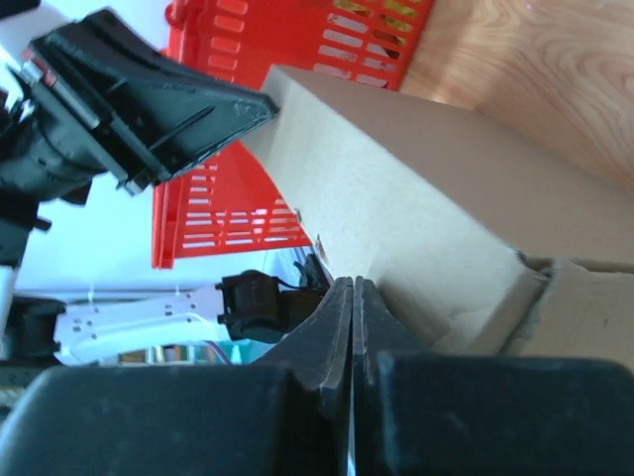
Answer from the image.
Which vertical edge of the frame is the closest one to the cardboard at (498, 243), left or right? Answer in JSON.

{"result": "right"}

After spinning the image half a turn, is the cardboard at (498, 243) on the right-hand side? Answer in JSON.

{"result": "no"}

